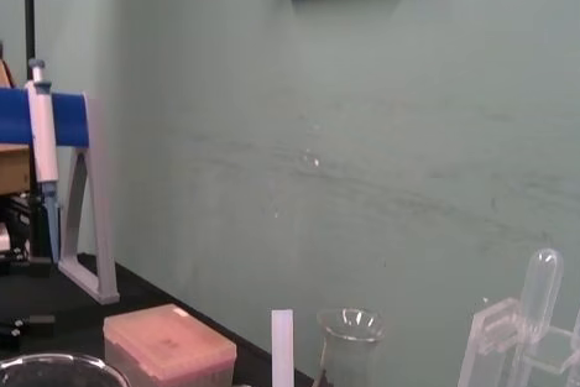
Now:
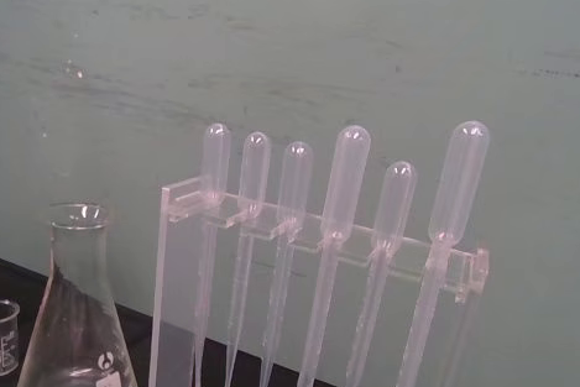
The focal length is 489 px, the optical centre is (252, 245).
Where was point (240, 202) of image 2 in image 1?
[575, 341]
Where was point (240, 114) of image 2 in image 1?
[487, 206]
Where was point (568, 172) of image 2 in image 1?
out of view
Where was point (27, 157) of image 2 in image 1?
[258, 235]
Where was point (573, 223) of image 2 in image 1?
out of view
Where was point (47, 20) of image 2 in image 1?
[292, 114]
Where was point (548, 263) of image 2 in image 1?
out of view
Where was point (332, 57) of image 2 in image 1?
out of view
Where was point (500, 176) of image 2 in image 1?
out of view
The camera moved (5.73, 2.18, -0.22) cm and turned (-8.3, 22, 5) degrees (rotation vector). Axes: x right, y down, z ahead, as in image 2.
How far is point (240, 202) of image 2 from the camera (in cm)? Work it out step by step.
In image 1: (575, 341)
Lens distortion: small
With the camera's turn undone = (575, 341) rotated by (8.3, -22, -5) degrees = (352, 243)
Parallax in x = 352 - 240 = 112 px
Pixels from centre = 352 - 252 = 100 px
Depth = (focal length * move right - pixels from centre * move ahead) / parallax = (489 * 5.73 - 100 * (-0.22)) / 112 = (2801.97 - (-22)) / 112 = 2823.97 / 112 = 25.2 cm
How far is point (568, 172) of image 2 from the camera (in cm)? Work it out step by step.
In image 1: out of view, so can't triangulate
Estimated depth ~ 52.2 cm
